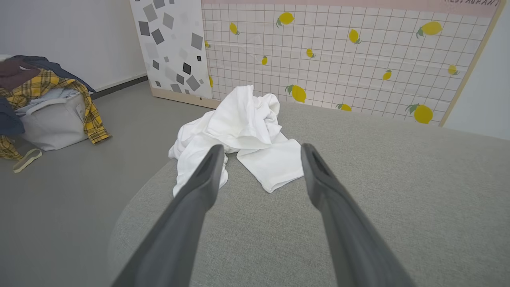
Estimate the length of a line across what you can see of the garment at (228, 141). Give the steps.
Actual size ≈ 23.3 cm
Endpoints: (170, 148), (284, 136)
Size in the image = sqrt((284 - 170)^2 + (148 - 136)^2) = 115 px
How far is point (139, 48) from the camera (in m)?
1.70
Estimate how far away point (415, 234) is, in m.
0.23
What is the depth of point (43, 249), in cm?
57.1
